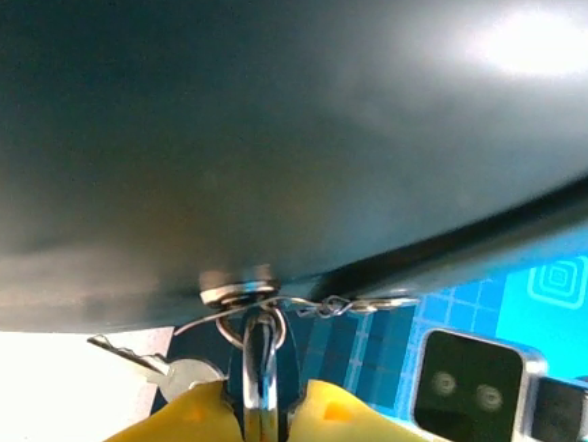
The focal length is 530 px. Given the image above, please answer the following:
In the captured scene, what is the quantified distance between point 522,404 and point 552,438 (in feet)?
0.051

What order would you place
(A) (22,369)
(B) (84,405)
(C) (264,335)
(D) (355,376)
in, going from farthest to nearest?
(D) (355,376)
(B) (84,405)
(A) (22,369)
(C) (264,335)

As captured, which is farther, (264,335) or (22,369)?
(22,369)

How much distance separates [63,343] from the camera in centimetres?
25.7

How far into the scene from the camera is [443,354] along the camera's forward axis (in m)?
0.219

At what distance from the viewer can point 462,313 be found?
0.720m

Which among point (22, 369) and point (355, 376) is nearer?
point (22, 369)

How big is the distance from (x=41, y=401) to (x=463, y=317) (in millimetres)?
588

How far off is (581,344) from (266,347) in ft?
2.499

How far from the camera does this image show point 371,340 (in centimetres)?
70.9

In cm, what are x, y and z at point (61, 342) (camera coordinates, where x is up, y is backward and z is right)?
(-6.0, -25.4, -11.5)

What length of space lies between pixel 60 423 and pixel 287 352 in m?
0.253

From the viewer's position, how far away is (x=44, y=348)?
23.4 centimetres

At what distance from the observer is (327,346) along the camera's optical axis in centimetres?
70.4

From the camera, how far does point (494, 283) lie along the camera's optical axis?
729mm

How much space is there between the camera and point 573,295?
2.398 ft

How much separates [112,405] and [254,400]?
0.368m

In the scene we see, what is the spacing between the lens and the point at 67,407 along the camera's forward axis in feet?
0.942

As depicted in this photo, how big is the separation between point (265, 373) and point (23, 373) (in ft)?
0.593

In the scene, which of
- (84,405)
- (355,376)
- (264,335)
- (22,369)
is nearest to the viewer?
(264,335)

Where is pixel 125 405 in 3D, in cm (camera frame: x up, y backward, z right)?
(-16.2, -45.1, -14.7)

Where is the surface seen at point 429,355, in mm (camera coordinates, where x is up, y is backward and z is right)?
(-56, -222, 56)
